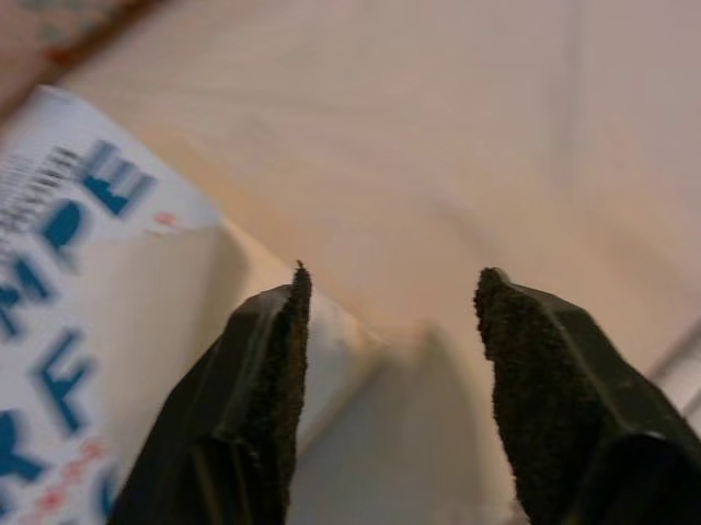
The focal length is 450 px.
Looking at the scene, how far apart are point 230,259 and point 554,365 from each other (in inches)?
5.33

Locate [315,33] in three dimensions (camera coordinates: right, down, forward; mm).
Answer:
(-23, -150, 298)

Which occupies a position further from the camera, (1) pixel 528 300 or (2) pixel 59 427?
(2) pixel 59 427

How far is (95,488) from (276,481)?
0.115 meters

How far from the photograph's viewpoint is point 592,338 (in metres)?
0.069

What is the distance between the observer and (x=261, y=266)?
0.179 m

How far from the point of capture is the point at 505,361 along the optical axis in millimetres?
88

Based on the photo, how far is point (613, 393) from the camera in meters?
0.060

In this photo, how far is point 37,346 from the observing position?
181 mm

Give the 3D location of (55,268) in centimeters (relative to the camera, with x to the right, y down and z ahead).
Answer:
(-12.9, 0.5, 19.4)

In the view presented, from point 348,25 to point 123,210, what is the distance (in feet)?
0.640

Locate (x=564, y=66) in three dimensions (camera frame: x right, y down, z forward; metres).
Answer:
(0.114, -0.101, 0.236)

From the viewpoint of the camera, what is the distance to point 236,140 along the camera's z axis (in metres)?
0.248

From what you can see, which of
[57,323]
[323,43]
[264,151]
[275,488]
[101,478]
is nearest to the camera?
[275,488]

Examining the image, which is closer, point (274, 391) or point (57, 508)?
point (274, 391)

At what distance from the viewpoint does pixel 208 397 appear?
6.2 cm

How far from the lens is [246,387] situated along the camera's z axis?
0.204 ft

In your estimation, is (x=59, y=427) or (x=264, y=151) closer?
(x=59, y=427)

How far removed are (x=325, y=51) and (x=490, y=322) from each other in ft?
0.783

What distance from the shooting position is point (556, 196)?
186 mm

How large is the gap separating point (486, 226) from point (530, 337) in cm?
11.1

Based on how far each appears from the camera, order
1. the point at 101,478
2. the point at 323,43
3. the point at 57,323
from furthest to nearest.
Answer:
the point at 323,43 → the point at 57,323 → the point at 101,478

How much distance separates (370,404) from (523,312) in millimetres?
75
